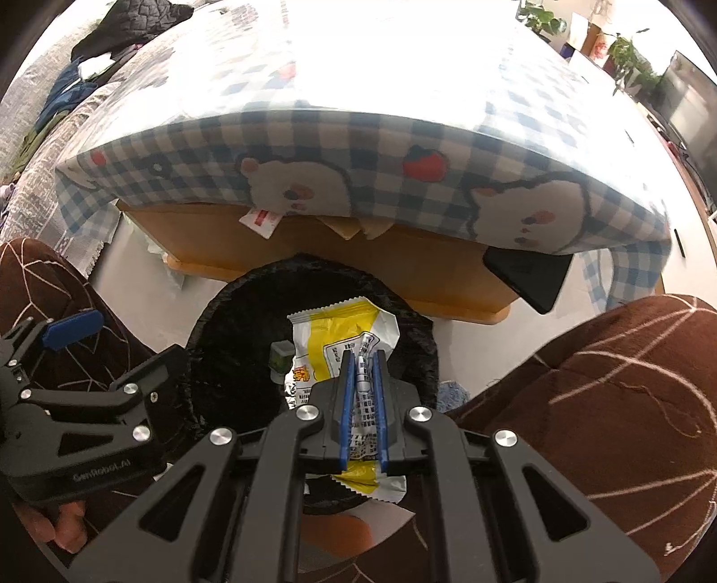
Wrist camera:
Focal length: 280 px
Prompt: Now find how far the spot at (x=519, y=281) is from the bin located at (x=215, y=332). Use inches. Leave out the unit.
Response: 12.8

Prompt: Now find how far the spot at (x=339, y=96) is from the spot at (x=278, y=485). Use inches. Leave out the unit.
Response: 6.1

Prompt: Now find how far the spot at (x=196, y=232) is from the spot at (x=510, y=194). Use inches. Leave out the unit.
Response: 13.0

Prompt: Now find how far the spot at (x=177, y=183) is from the spot at (x=374, y=73). Use inches. Leave out the unit.
Response: 6.5

Prompt: depth from camera for the spot at (x=519, y=281)
Use inches. Leave out the unit.
Response: 7.9

Prompt: Estimate the distance between the camera and the bin located at (x=215, y=332). Use inches. Leave out the unit.
Response: 11.6

